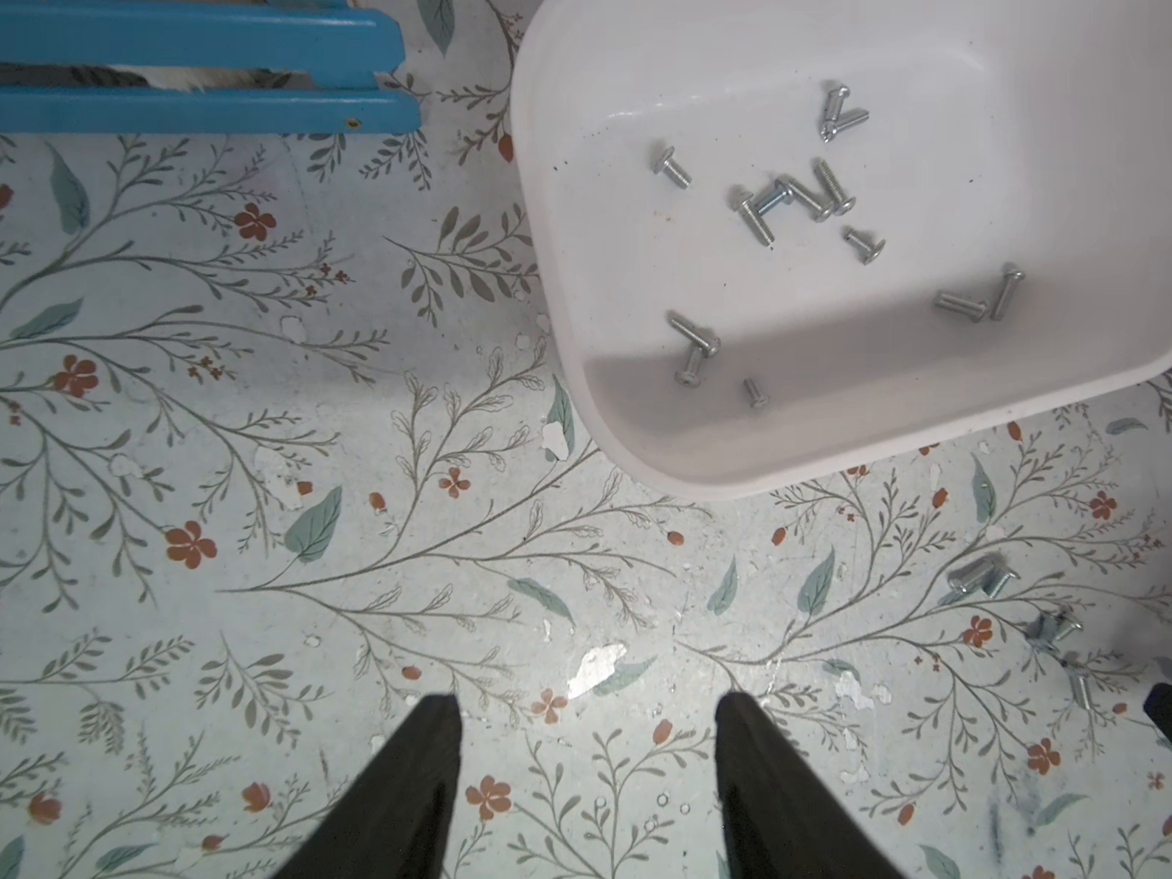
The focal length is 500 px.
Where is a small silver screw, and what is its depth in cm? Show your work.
Pixel: (951, 302)
Endpoints: (935, 297), (986, 314)
Size in pixels = sqrt((986 - 935)^2 + (314 - 297)^2) = 54 px
Physical size ≈ 2.5 cm
Depth = focal length * physical size / size in pixels = 500 * 2.5 / 54 = 23.1 cm
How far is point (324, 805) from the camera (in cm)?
21.4
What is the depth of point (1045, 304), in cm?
23.0
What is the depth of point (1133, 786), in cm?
26.1
